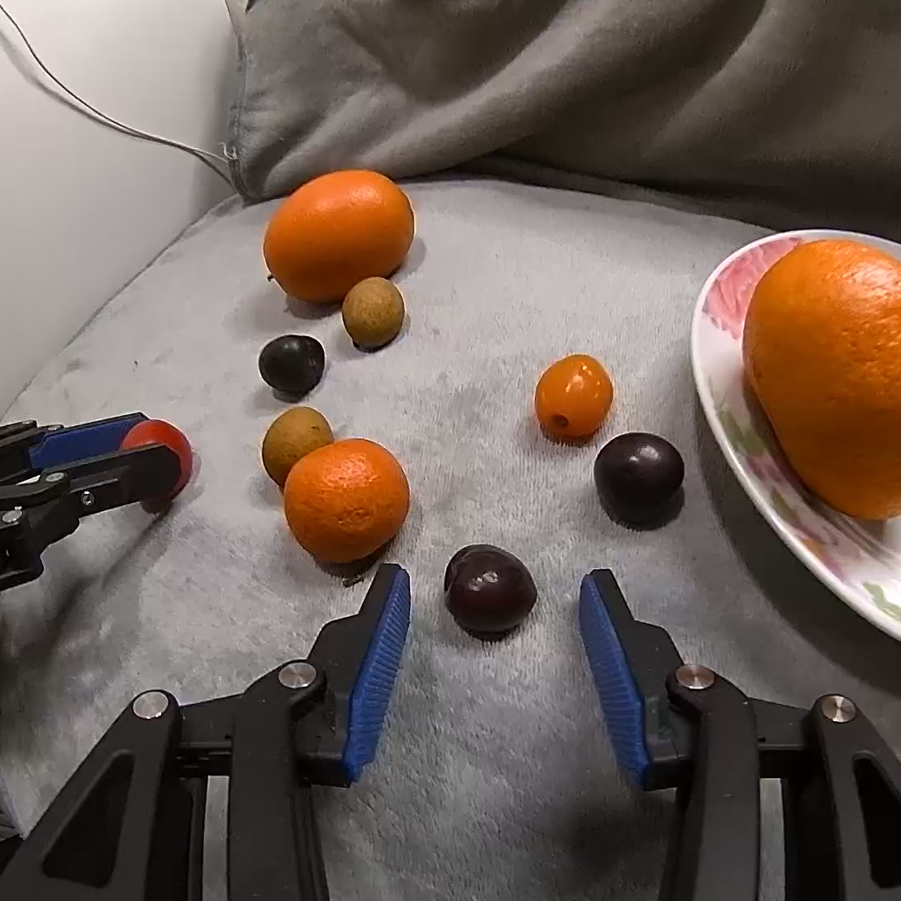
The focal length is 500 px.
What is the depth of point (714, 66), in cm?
16.9
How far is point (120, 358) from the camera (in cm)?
24.6
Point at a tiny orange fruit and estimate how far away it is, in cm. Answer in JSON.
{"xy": [347, 492], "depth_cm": 12.6}
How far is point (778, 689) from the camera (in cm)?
10.0
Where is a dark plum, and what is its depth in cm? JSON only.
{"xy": [492, 595], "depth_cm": 11.5}
